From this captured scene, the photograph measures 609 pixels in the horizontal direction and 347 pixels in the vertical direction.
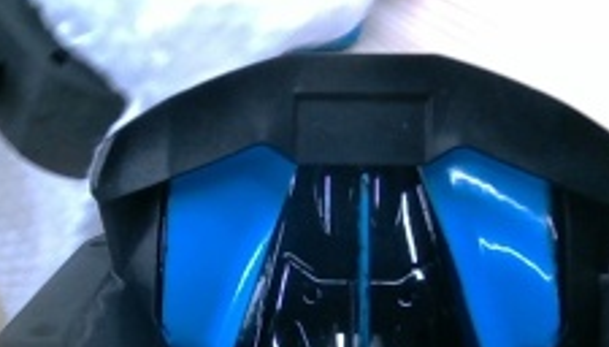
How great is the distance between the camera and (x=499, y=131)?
7.3cm

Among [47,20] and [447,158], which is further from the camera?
[47,20]

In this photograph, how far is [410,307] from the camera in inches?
2.93

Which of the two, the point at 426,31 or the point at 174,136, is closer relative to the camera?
the point at 174,136

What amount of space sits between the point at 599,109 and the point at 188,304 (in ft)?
0.73

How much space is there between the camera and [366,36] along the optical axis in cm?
30.0

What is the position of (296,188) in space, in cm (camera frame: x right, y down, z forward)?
(-0.1, 0.2, 7.4)

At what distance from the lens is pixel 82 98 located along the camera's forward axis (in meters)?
0.09

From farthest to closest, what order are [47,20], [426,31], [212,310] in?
[426,31], [47,20], [212,310]

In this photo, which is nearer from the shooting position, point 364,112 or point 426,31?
point 364,112

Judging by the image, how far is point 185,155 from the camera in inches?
2.86

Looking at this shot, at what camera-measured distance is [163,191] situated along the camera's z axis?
7.4 centimetres

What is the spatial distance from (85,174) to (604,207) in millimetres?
82

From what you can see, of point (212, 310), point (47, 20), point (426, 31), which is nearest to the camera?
point (212, 310)

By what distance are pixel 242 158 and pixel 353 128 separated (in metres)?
0.01

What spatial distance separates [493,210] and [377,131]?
17 millimetres

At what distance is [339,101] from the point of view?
73 mm

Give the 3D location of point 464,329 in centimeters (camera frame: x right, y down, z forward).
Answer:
(2.0, 2.0, 7.3)

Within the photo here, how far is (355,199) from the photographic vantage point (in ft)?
0.24

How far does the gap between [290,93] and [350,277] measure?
0.079ft

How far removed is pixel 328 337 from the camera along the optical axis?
0.07m

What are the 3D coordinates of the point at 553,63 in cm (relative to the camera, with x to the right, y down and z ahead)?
(11.0, -4.8, 26.8)

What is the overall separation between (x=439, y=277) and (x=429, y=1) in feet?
0.87
